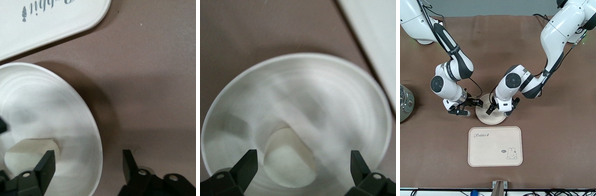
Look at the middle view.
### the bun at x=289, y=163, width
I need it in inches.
2.6 in.

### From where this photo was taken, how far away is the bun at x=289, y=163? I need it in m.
0.157 m.

